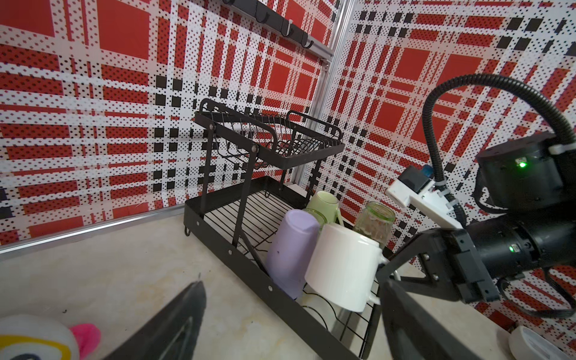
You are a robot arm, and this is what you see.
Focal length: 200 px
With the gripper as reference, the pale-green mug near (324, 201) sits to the right.
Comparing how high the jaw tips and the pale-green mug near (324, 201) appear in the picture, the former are lower.
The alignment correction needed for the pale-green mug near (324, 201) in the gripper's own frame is 79 mm to the right and 171 mm down.
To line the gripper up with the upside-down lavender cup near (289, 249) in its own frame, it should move 2 mm to the left and 147 mm down.
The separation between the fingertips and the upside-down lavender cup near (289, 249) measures 227 mm.
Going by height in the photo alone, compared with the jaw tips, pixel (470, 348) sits lower.
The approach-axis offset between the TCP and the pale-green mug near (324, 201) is 338 mm.
